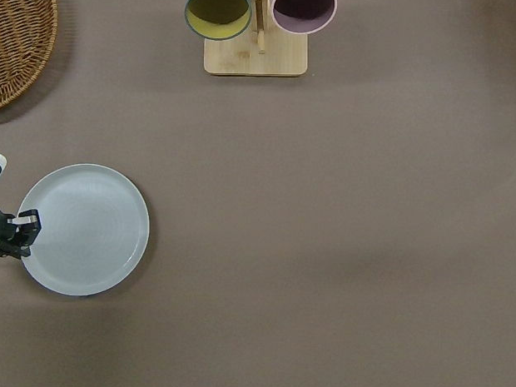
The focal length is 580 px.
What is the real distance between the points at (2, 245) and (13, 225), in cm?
3.3
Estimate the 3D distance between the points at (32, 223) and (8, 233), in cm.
3.0
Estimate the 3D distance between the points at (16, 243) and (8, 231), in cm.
4.9
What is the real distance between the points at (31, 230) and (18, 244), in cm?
4.7
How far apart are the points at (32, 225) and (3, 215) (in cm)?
4.0
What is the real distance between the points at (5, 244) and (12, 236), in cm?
1.3
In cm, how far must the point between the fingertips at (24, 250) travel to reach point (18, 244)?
5.5
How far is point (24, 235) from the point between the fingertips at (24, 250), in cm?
6.0
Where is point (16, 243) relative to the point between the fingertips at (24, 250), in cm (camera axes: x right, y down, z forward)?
1.4, -2.1, -5.8
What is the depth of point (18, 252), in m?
0.785
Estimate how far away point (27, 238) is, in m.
0.751
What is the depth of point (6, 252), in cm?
76.6
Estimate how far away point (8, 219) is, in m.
0.711
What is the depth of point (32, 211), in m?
0.739
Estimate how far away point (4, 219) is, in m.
0.701
